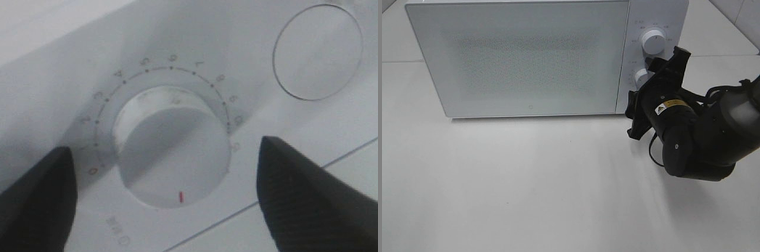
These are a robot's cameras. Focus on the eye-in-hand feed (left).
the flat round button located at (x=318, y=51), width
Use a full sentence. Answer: The real width of the flat round button located at (x=318, y=51) is roughly 4 centimeters.
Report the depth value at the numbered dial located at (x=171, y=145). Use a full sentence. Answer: The numbered dial located at (x=171, y=145) has a depth from the camera of 11 centimeters.
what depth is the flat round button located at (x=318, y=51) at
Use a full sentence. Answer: In camera coordinates, the flat round button located at (x=318, y=51) has a depth of 13 centimeters.
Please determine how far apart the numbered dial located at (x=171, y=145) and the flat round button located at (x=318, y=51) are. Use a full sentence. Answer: The estimated distance from the flat round button located at (x=318, y=51) to the numbered dial located at (x=171, y=145) is 6 centimeters.
